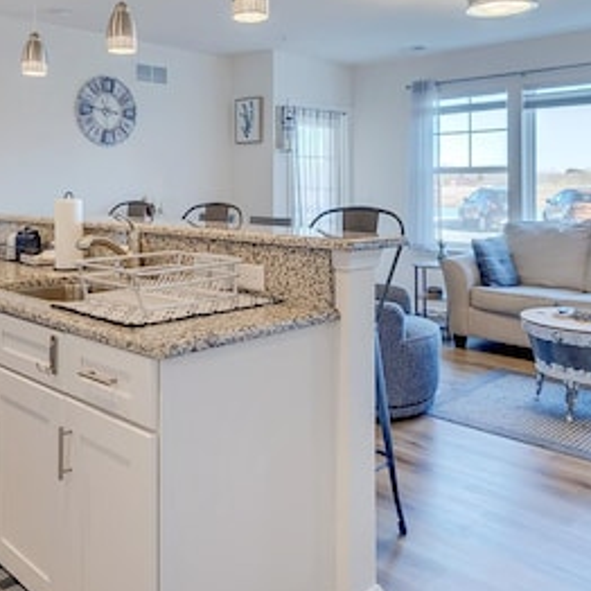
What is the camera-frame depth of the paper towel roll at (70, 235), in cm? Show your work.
Opposite edges: (68, 192), (66, 269)
Physical size parallel to the image plane ≈ 31.6 cm
Apparent size = √((68 - 66)² + (269 - 192)²) = 77 px
Focal length ≈ 660 px
Depth = focal length · physical size / apparent size = 660 · 31.6 / 77 = 270.9 cm
